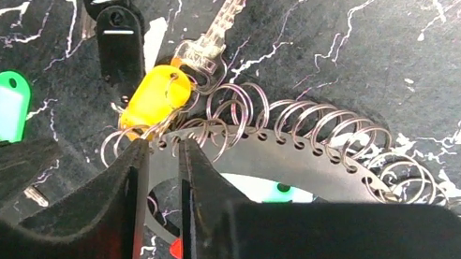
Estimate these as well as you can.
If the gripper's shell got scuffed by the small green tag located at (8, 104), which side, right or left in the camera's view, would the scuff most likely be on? left
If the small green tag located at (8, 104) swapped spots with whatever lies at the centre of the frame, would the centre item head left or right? left
